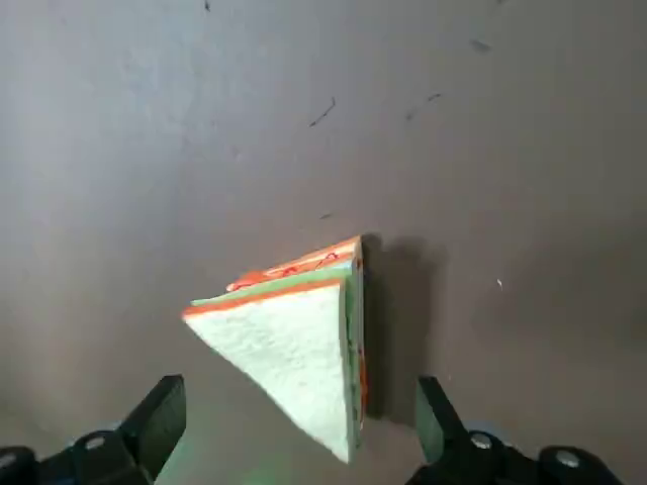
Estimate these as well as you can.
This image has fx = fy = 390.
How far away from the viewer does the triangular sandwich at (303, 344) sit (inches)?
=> 8.7 inches.
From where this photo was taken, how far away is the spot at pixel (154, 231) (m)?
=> 0.296 meters.
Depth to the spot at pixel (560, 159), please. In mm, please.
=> 172 millimeters.
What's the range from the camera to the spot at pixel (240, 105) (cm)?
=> 22.3 centimeters.
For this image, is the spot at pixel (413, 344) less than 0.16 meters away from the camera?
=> No.
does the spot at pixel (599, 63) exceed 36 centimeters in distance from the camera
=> No.
